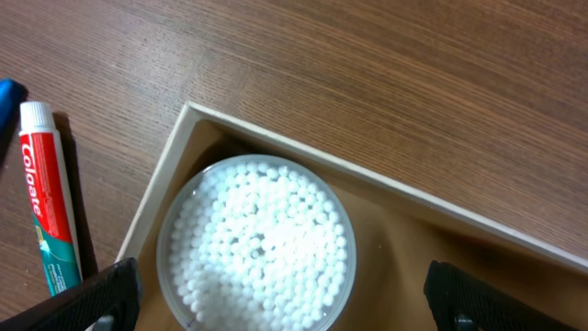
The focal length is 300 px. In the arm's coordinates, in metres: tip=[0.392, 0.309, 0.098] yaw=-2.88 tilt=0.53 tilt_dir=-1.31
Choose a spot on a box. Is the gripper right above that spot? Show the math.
Box: at (413, 229)
Where the gripper would land: (291, 256)
Error right in the picture ~ 0.082 m
Error up in the picture ~ 0.003 m
Picture right, in the arm's axes = (cos(yaw), sin(yaw)) = (cos(-2.88), sin(-2.88)) = (-0.966, -0.259)
Picture up, in the arm's axes = (-sin(yaw), cos(yaw)) = (0.259, -0.966)
Move = error right * picture right + error up * picture up = 0.082 * (-0.966, -0.259) + 0.003 * (0.259, -0.966) = (-0.078, -0.024) m
Target = tip + move = (0.392, 0.309) + (-0.078, -0.024) = (0.314, 0.285) m
Distance to move = sqrt((-0.078)**2 + (-0.024)**2) = 0.082 m
Lined up (within 0.02 m)? 0.082 >= 0.02, so no
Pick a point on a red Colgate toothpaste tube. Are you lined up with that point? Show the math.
Red Colgate toothpaste tube: at (46, 175)
Where the gripper would land: (291, 256)
Error right in the picture ~ -0.158 m
Error up in the picture ~ 0.037 m
Picture right, in the arm's axes = (cos(yaw), sin(yaw)) = (cos(-2.88), sin(-2.88)) = (-0.966, -0.259)
Picture up, in the arm's axes = (-sin(yaw), cos(yaw)) = (0.259, -0.966)
Move = error right * picture right + error up * picture up = -0.158 * (-0.966, -0.259) + 0.037 * (0.259, -0.966) = (0.162, 0.005) m
Target = tip + move = (0.392, 0.309) + (0.162, 0.005) = (0.554, 0.314) m
Distance to move = sqrt(0.162**2 + 0.005**2) = 0.162 m
Lined up (within 0.02 m)? 0.162 >= 0.02, so no
